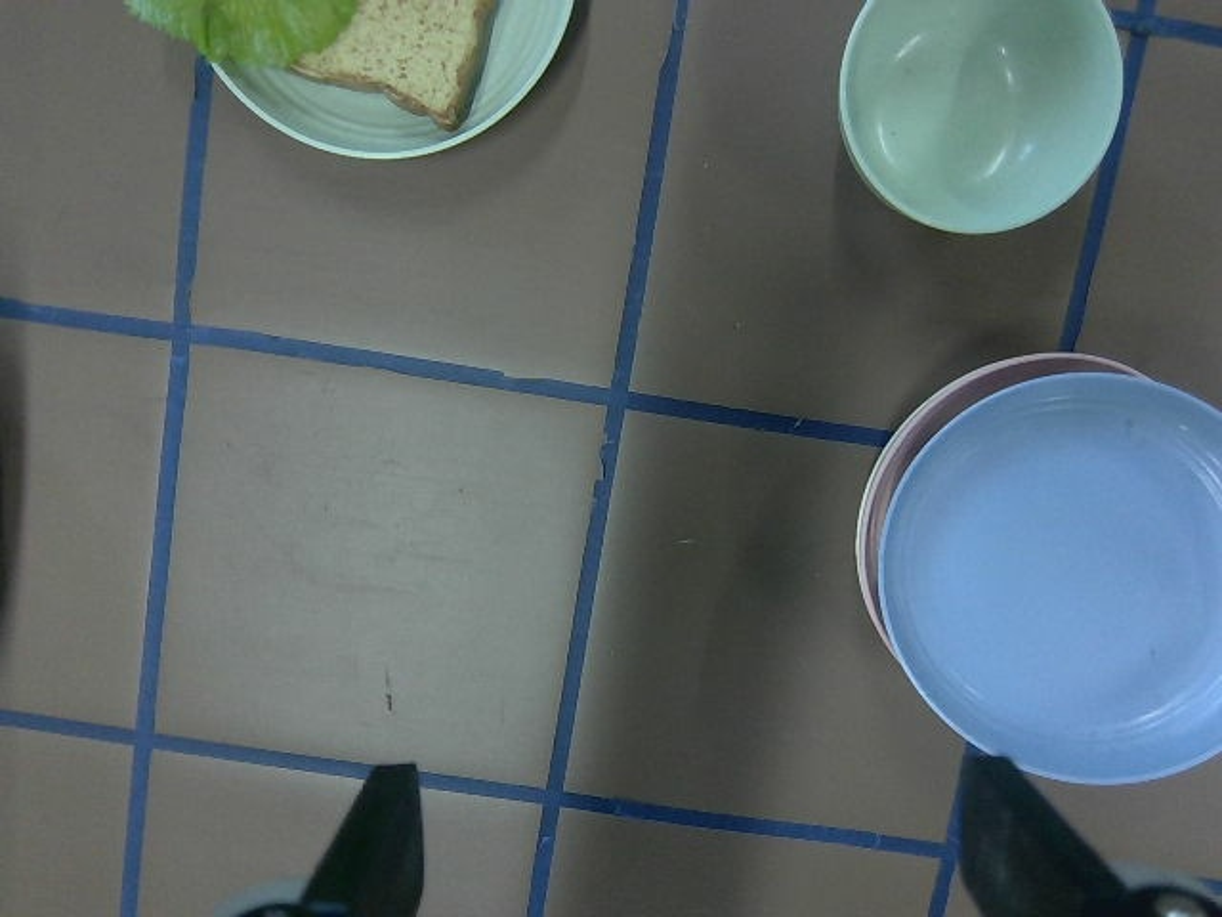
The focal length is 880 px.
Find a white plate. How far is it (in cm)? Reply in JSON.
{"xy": [346, 123], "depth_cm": 46.2}
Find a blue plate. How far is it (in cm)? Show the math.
Location: (1051, 568)
Edges: (1051, 377), (1051, 776)
Span in the image = 776 - 377 = 399 px
Actual span ~ 21.1 cm
Depth = focal length * actual span / span in the image = 880 * 21.1 / 399 = 46.5 cm
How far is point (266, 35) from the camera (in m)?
0.431
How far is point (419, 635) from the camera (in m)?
0.510
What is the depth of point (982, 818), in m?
0.138
